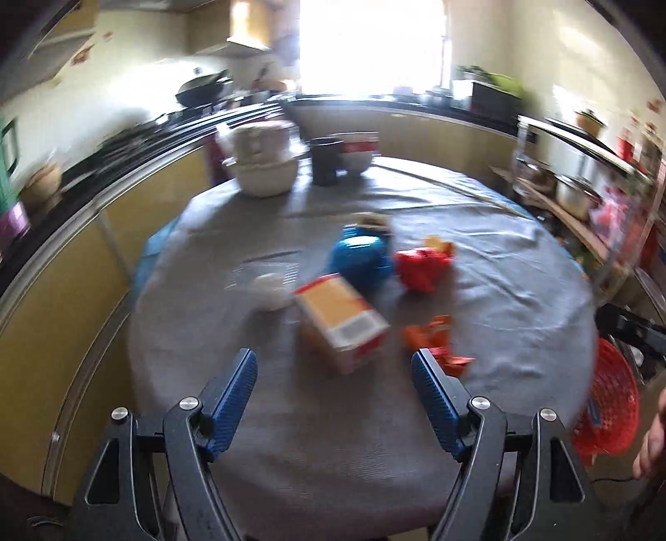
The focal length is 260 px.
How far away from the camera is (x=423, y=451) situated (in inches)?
6.73

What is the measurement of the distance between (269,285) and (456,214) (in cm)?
41.0

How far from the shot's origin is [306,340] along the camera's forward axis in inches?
10.16

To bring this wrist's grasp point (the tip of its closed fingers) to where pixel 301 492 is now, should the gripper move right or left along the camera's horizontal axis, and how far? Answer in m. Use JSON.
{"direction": "left", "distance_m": 0.023}

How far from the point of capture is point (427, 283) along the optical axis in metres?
0.289

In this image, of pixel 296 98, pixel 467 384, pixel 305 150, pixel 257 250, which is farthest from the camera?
pixel 296 98

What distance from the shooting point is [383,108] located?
4.186 ft

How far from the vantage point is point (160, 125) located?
46.4 cm

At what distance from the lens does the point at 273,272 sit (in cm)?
27.9

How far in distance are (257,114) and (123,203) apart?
2.768 ft

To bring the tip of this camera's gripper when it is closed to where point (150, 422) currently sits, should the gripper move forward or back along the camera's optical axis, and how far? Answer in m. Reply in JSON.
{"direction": "back", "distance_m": 0.068}

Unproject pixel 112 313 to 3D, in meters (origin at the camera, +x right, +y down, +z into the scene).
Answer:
(-0.463, 0.060, 0.389)

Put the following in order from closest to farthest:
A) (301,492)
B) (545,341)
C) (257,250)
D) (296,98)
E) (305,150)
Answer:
1. (301,492)
2. (545,341)
3. (257,250)
4. (305,150)
5. (296,98)

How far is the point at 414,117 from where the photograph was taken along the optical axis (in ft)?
4.184

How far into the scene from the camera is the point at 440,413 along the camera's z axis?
0.080 metres

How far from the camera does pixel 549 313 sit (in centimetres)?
27.1

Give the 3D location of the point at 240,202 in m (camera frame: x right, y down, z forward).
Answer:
(-0.195, -0.177, 0.502)

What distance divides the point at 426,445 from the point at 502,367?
125 millimetres

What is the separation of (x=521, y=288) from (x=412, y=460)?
29.9cm

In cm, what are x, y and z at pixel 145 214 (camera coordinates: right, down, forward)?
(-43.7, -16.7, 46.3)

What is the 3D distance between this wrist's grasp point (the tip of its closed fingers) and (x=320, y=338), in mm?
95

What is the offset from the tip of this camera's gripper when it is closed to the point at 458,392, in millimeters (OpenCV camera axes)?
(47, 5, -50)

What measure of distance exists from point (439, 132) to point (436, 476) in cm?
171.5

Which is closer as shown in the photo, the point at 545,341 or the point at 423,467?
the point at 423,467

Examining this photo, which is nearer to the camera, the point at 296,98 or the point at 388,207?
the point at 388,207

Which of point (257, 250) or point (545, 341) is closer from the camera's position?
point (545, 341)

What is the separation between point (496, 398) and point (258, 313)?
0.900ft
